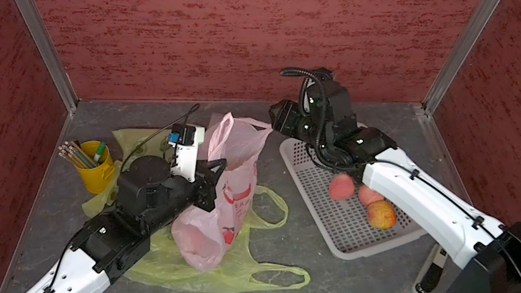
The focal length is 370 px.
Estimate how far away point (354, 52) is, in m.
1.103
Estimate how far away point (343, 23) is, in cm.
103.1
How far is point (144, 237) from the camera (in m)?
0.531
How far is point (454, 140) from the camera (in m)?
1.153
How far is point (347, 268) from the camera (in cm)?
89.3
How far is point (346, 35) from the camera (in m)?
1.060
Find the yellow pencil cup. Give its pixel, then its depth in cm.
(98, 177), 95.5 cm
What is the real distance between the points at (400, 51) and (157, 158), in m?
0.872
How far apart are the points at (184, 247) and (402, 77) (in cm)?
85.5
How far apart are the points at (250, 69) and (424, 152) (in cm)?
58.0
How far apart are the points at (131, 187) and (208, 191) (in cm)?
14.4
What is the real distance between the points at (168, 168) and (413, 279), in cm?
68.0
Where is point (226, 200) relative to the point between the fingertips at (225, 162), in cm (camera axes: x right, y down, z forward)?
0.2, 7.6, 3.0
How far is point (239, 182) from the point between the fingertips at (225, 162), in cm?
8.8
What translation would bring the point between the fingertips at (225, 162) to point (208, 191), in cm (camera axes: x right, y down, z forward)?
-2.5, 4.1, -9.7
